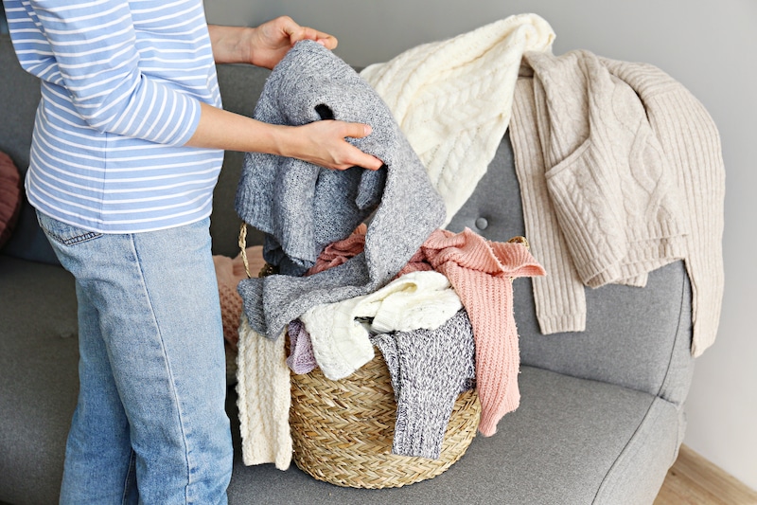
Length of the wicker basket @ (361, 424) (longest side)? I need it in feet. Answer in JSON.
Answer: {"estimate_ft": 1.6}
